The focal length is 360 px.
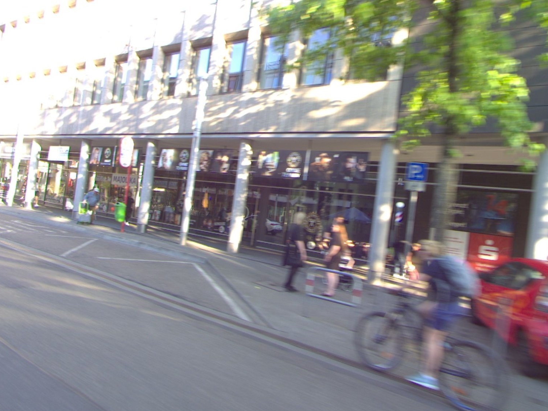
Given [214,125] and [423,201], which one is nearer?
[423,201]

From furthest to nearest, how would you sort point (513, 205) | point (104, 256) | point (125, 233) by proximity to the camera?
point (125, 233) > point (513, 205) > point (104, 256)

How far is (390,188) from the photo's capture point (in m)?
9.58

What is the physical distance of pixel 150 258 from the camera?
1004 cm

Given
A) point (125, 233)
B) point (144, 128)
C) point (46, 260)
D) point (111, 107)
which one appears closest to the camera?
point (46, 260)

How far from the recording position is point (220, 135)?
42.5ft

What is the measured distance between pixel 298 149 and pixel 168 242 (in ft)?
18.9

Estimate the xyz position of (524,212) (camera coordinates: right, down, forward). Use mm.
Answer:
(7413, 205, 10190)

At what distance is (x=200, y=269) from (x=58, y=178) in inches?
907

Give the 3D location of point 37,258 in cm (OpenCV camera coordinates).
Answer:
(-536, 115, 851)

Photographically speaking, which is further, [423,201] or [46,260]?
[423,201]

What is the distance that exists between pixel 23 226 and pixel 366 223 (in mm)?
13931

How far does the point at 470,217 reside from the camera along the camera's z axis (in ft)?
36.1

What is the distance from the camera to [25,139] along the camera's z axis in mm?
21840

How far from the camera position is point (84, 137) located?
59.2ft

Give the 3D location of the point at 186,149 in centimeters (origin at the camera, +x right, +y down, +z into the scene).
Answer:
(-400, -246, 1690)

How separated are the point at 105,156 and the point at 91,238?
596cm

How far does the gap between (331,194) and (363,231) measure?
227 cm

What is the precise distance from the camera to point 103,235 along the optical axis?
12.9 meters

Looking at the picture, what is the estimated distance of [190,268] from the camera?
361 inches

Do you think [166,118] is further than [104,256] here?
Yes

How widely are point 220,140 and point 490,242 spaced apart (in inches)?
382

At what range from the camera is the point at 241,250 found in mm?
13817
